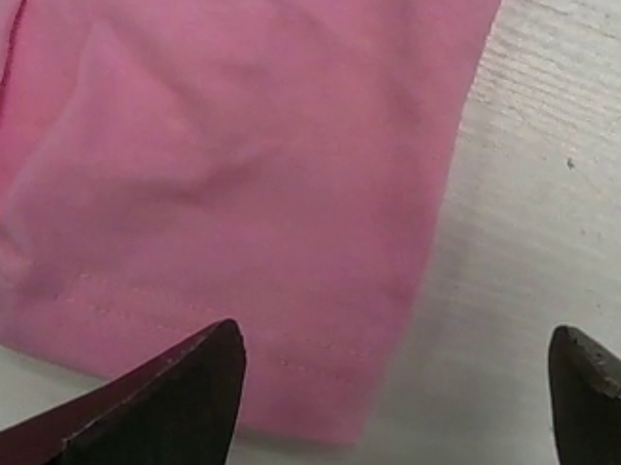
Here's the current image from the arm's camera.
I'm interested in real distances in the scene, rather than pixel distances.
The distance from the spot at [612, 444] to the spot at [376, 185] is 9.3 cm.
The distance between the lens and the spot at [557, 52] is 17.2 cm.
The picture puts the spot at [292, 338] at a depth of 18.1 cm.
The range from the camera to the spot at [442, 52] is 17.0 cm.
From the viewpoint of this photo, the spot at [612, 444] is 9.8 cm away.
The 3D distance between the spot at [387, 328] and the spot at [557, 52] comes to 7.7 cm.
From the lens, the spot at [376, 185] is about 17.8 cm away.
